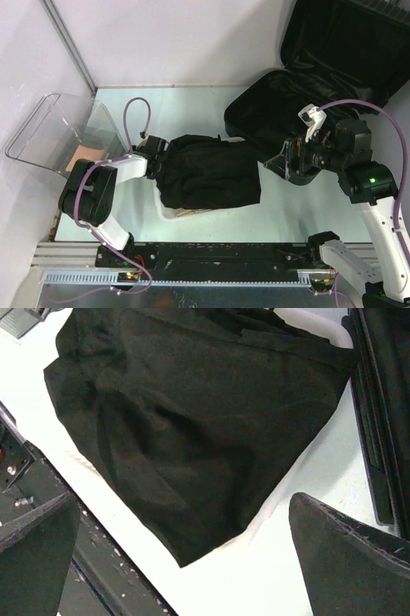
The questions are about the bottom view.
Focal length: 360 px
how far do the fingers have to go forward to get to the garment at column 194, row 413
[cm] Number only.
17.8
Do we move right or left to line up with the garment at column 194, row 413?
right
